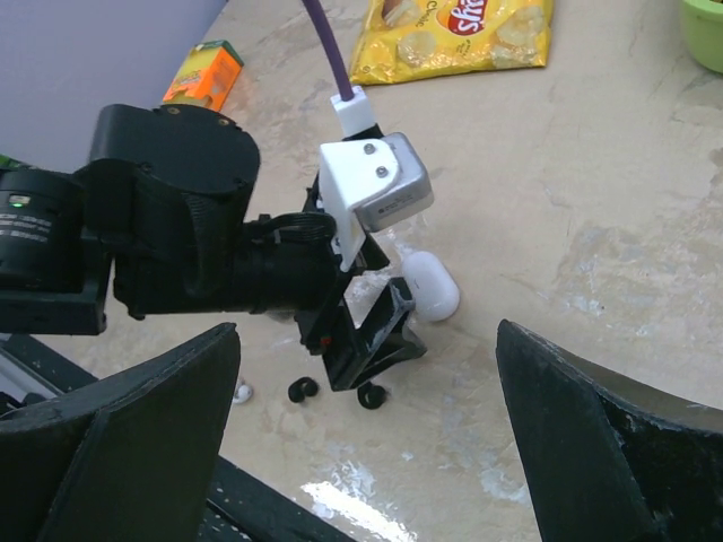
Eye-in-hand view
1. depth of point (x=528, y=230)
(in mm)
Around 383 millimeters
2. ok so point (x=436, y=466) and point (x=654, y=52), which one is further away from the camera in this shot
Point (x=654, y=52)
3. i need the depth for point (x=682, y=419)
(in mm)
Around 66 millimeters
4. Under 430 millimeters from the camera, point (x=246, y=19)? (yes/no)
No
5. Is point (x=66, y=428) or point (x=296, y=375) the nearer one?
Point (x=66, y=428)
